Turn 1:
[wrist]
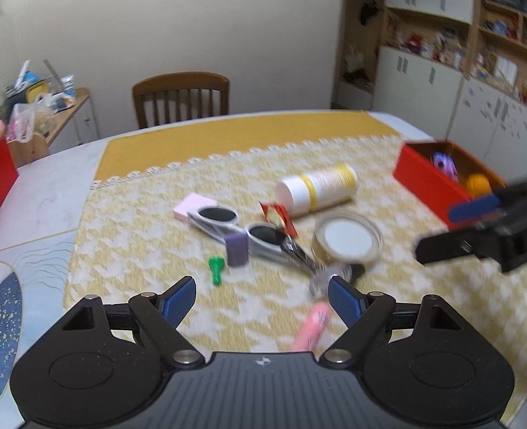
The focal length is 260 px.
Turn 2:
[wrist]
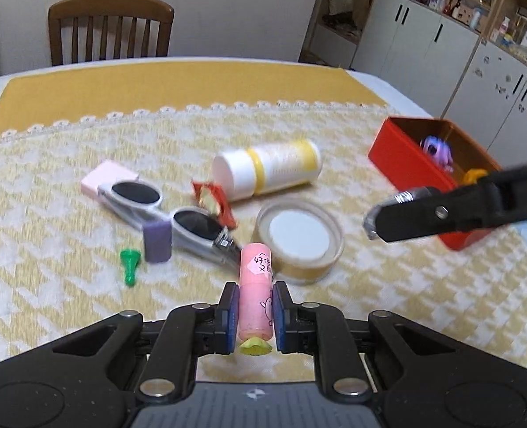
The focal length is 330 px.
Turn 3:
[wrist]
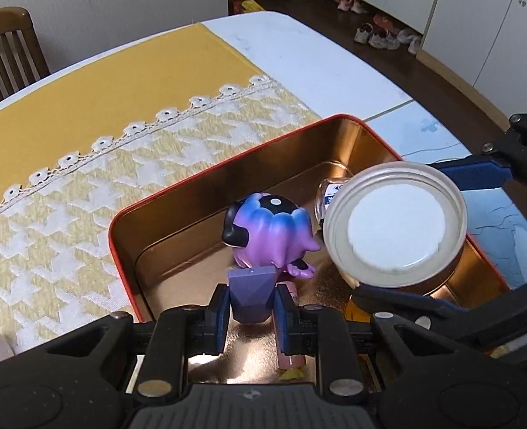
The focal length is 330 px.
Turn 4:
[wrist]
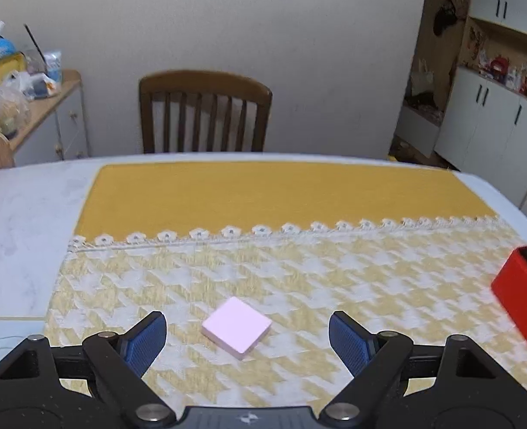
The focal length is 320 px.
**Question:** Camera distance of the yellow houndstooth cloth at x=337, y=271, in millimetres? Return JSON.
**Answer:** {"answer_mm": 326}

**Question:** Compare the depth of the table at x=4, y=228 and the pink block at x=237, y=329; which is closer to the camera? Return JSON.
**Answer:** {"answer": "pink block"}

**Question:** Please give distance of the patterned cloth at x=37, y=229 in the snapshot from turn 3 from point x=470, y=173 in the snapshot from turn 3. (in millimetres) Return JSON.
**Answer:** {"answer_mm": 314}

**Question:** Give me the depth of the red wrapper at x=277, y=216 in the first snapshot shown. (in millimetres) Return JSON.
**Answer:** {"answer_mm": 279}

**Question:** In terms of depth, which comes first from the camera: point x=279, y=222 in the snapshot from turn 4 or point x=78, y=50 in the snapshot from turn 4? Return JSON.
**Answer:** {"answer": "point x=279, y=222 in the snapshot from turn 4"}

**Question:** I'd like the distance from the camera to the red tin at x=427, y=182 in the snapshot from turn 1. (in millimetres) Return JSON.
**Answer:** {"answer_mm": 331}

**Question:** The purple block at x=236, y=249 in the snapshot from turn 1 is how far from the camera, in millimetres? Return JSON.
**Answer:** {"answer_mm": 242}

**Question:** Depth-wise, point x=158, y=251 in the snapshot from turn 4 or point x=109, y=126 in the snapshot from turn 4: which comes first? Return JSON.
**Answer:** {"answer": "point x=158, y=251 in the snapshot from turn 4"}

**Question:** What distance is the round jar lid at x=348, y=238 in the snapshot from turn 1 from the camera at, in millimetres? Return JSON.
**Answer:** {"answer_mm": 261}

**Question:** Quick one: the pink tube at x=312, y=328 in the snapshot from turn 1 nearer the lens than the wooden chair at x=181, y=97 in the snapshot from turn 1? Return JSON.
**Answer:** {"answer": true}

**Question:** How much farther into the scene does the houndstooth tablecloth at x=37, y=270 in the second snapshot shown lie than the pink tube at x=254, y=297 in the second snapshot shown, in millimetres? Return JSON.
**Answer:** {"answer_mm": 68}

